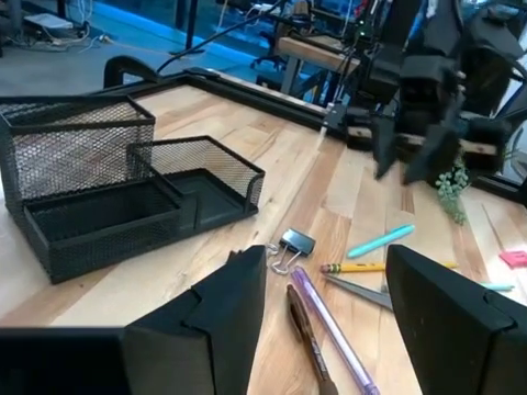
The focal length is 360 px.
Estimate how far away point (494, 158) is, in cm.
37.7
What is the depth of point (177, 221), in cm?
32.2
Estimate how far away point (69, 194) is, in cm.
29.0
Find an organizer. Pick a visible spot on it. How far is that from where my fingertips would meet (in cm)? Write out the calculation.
Where the fingertips would meet: pixel (329, 263), depth ≈ 11.0 cm
Organizer: pixel (108, 192), depth ≈ 31.9 cm
Ahead = object depth - fingertip depth = 31.9 - 11.0 = 20.9 cm
Right of the fingertips ≈ -18.0 cm
Down from the fingertips ≈ -2.7 cm
Total distance = √(ahead² + right² + down²) = √(20.9² + (-18.0)² + (-2.7)²) = 27.7 cm
